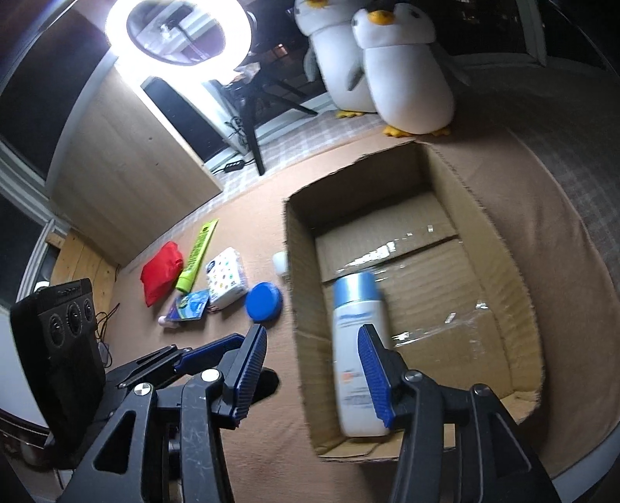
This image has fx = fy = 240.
Looking through the camera, the pale blue cap @ (357, 288) is about 8 inches away.
The depth of point (301, 384) is 6 inches.
The open brown cardboard box @ (300, 348) appears at a camera distance of 7 inches.
The range from the camera to point (445, 194) is 8 inches.
Measured from the camera, the farther of the red fabric pouch @ (161, 273) and the brown floor mat @ (240, 457) is the red fabric pouch.
The distance from the camera to the round blue lidded tin @ (263, 301) comes out to 11 inches.
